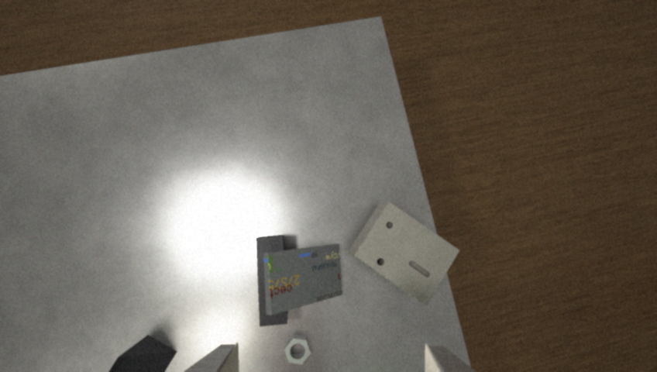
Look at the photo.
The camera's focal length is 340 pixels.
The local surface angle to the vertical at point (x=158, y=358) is 30 degrees.
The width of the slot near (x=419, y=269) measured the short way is 0.3 inches.
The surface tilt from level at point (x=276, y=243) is 0 degrees.
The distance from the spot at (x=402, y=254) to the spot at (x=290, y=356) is 8.2 inches.
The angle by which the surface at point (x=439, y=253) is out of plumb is 90 degrees.
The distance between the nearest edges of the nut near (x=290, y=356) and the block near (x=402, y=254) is 5.2 inches.
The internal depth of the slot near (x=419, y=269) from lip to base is 0.3 inches.
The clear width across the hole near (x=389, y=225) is 0.4 inches.
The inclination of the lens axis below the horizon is 81 degrees.
